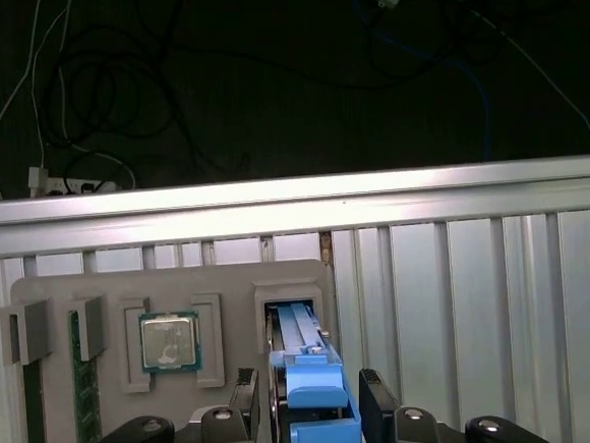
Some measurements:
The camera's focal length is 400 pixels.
- From where this photo was taken, how far away is point column 190, row 50?
- 109.9 cm
- what depth is point column 201, row 76 at
- 110.0 cm
- Quick one: depth of point column 321, row 357?
- 12.5 cm
- How far off is point column 321, row 357 from point column 391, row 34?
- 118.1 cm
- What's the camera's distance to point column 507, row 2?
- 114.8 cm
- From where this photo was taken, how far away is point column 89, row 24?
- 109.3 cm
- If I'm looking through this camera, how far away is point column 379, row 96?
- 113.0 cm
